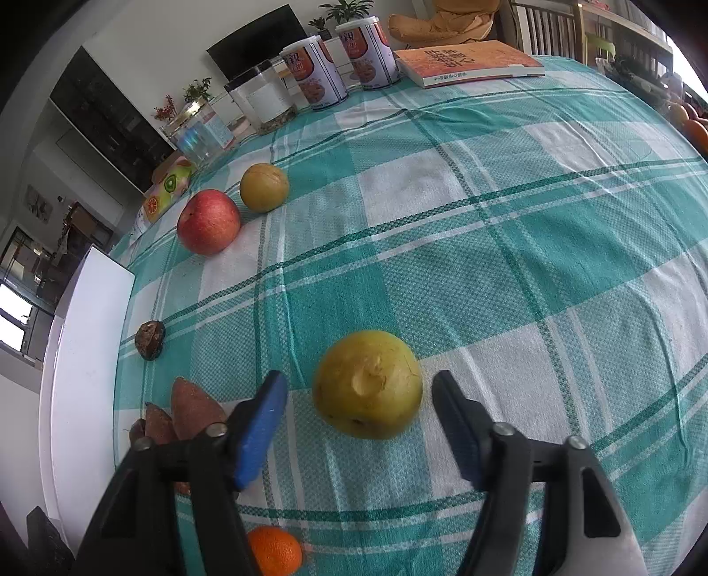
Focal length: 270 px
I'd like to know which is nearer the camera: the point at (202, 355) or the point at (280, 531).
point at (280, 531)
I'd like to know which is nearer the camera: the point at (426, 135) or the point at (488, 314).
point at (488, 314)
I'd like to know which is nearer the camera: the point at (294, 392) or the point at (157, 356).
point at (294, 392)
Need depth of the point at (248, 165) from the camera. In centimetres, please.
32.6
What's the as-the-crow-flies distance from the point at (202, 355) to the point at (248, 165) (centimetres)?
27.3
